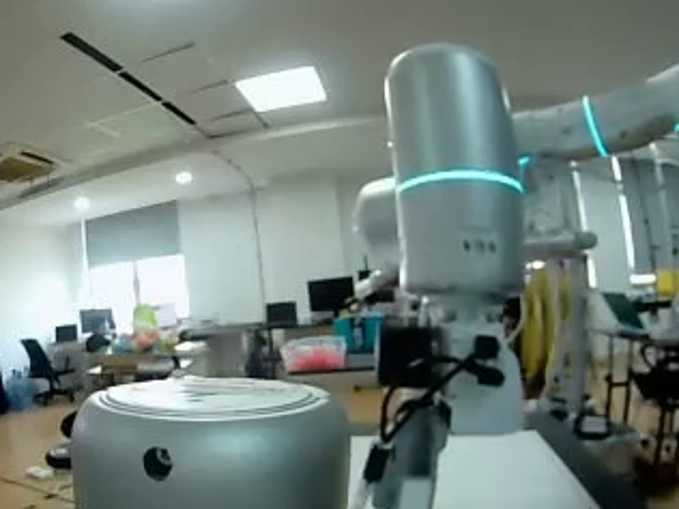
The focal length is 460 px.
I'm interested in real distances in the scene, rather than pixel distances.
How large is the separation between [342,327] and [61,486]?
194.9cm

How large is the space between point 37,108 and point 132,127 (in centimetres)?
92.9

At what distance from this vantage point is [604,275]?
4.996 meters

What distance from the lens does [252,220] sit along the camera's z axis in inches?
214.38

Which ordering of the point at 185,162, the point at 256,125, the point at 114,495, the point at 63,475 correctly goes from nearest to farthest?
the point at 114,495 → the point at 63,475 → the point at 256,125 → the point at 185,162

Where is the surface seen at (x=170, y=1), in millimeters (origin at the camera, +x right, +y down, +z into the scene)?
(-785, -1395, 2047)

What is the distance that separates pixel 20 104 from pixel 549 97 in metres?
4.404

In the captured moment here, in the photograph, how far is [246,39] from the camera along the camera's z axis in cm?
261.9

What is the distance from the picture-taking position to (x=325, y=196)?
5.452 m

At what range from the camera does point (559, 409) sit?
216.7 centimetres

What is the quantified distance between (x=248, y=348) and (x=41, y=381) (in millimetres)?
2679

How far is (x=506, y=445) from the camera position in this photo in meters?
0.655

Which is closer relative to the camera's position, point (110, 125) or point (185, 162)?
point (110, 125)

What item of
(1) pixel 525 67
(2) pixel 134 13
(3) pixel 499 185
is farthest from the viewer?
(1) pixel 525 67

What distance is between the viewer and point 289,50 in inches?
112.08

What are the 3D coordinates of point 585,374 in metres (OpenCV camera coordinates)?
(1.354, 0.558, 2.127)

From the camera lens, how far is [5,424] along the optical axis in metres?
3.358

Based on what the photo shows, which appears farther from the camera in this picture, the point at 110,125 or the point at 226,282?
the point at 226,282

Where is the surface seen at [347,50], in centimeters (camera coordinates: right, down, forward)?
(12.3, -141.5, 295.3)

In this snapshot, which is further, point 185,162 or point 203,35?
point 185,162

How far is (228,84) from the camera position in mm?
3175

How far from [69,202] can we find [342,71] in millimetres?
3638

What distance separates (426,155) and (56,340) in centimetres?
623.8
